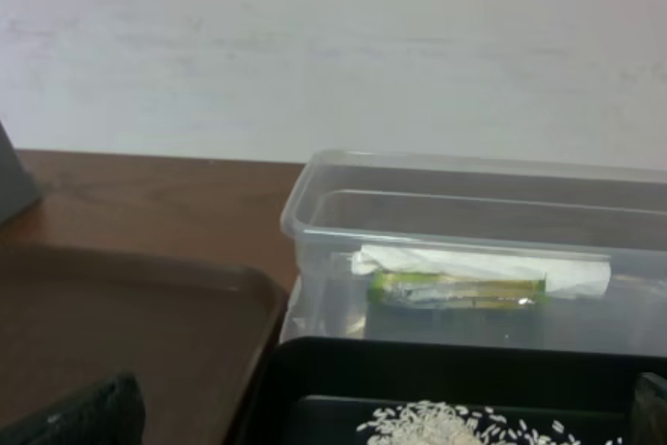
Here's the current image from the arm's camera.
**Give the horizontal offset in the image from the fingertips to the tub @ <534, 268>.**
right: 11 centimeters

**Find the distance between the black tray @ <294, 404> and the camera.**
around 30 centimeters

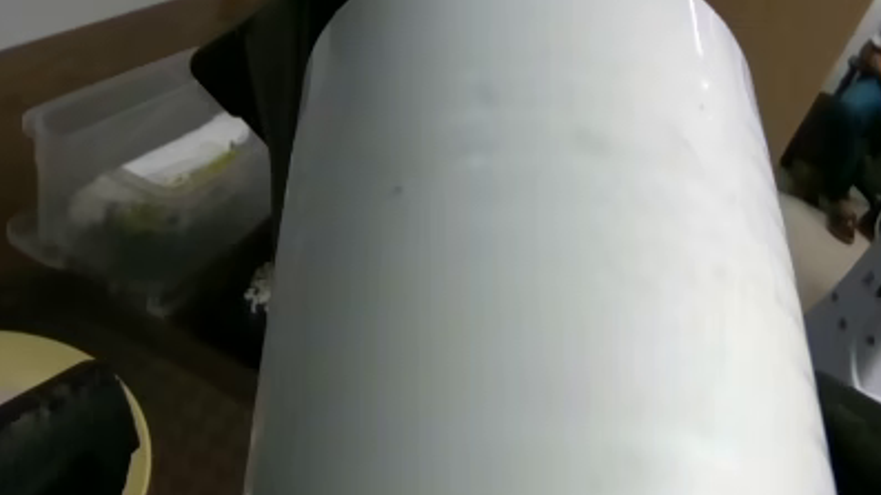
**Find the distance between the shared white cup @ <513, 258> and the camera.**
around 7 centimeters

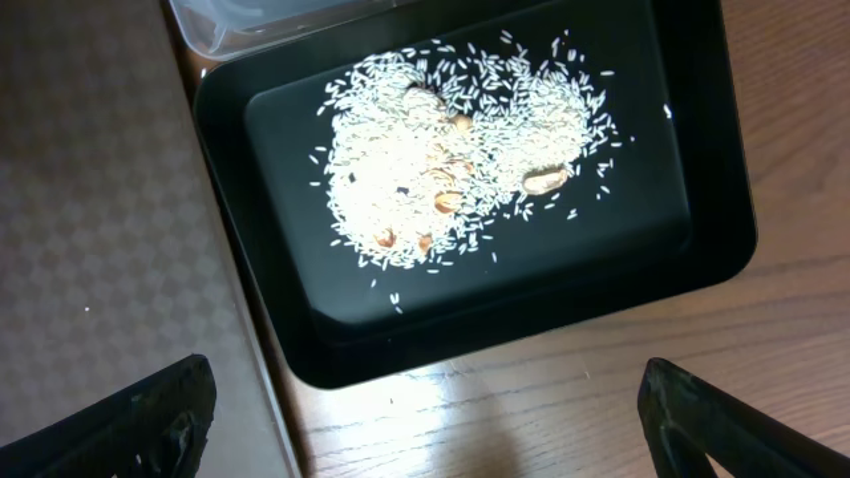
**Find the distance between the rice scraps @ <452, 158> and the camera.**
around 26 centimeters

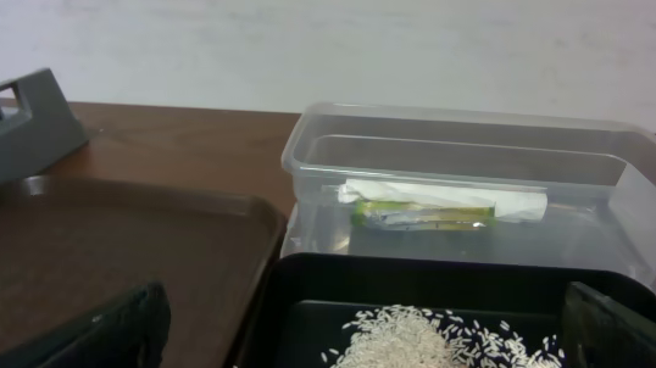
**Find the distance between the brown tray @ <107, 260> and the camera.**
around 33 centimeters

